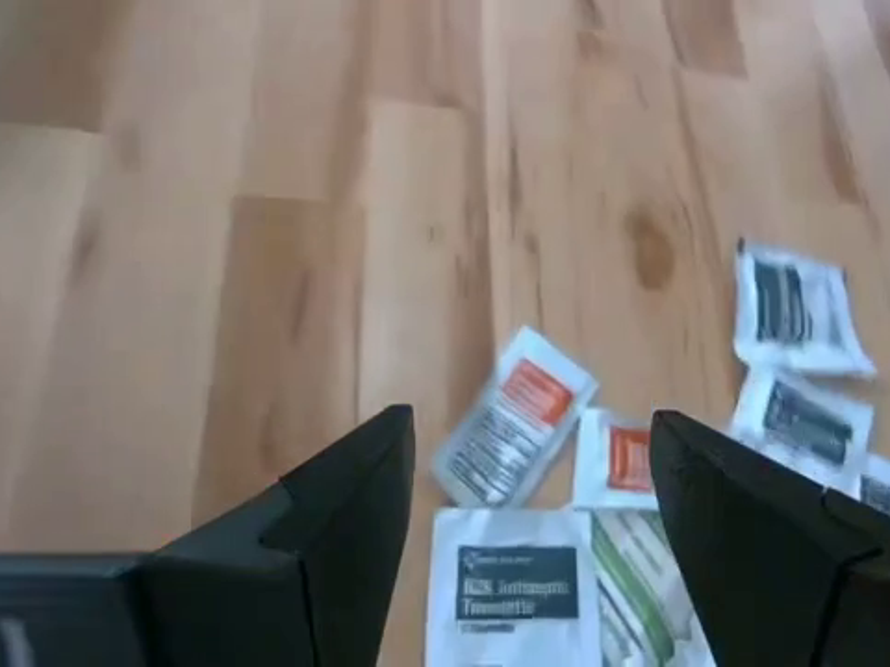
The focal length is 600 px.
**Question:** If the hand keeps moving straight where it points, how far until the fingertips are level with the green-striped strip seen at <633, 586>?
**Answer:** I'd say 49 millimeters.

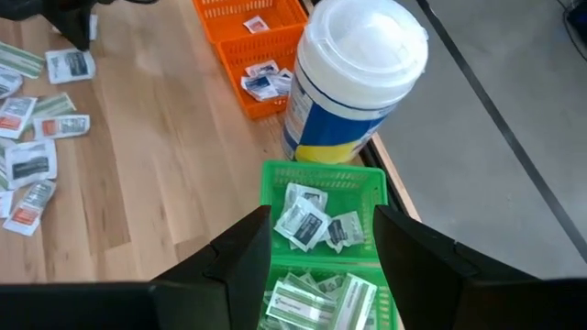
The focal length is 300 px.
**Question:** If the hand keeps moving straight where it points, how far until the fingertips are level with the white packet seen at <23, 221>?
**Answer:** I'd say 192 millimeters.

